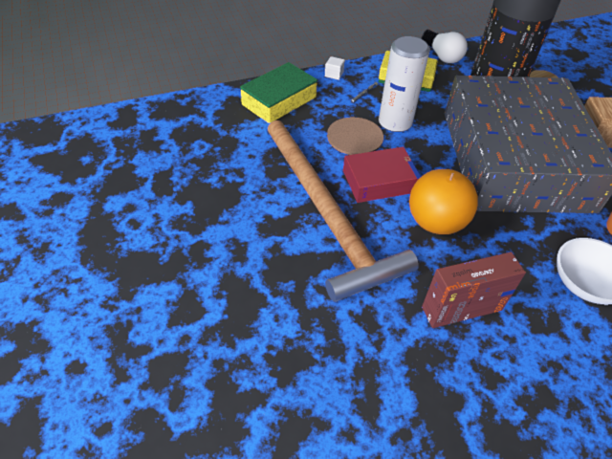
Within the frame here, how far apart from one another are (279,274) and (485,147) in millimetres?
314

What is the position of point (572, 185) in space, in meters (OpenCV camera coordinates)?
(0.340, -0.056, 0.652)

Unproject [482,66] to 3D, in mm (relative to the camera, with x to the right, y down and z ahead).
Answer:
(275, -254, 796)

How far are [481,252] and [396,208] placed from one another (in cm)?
12.3

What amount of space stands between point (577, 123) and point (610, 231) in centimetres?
15.5

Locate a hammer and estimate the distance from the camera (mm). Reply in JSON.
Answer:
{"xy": [341, 229], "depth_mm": 629}

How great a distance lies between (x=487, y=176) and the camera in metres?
0.639

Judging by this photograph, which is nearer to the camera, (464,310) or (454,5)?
(464,310)

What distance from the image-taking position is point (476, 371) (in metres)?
0.539

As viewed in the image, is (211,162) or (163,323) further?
(211,162)

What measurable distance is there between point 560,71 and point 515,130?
1.067 feet

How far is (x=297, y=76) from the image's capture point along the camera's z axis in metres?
0.821

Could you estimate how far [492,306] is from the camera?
0.572 meters

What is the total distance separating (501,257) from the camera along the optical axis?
21.33 inches

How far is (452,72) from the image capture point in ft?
2.971

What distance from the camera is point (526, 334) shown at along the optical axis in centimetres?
57.0

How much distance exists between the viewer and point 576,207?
2.244 feet

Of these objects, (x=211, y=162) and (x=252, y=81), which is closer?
(x=211, y=162)

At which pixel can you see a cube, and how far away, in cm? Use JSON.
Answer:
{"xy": [334, 68], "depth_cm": 86.4}
